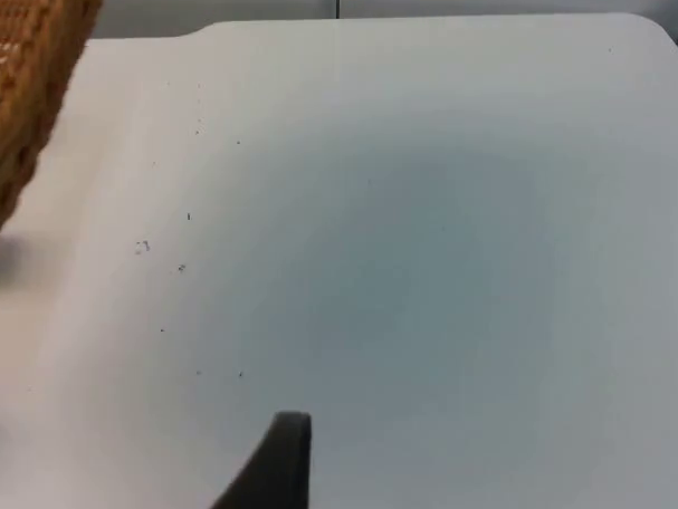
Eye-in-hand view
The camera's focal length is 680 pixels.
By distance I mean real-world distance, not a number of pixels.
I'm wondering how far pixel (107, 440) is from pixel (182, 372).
2.4 in
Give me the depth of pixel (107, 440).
I'd say 16.2 in.
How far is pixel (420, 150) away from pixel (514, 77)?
They're about 6.1 in apart.
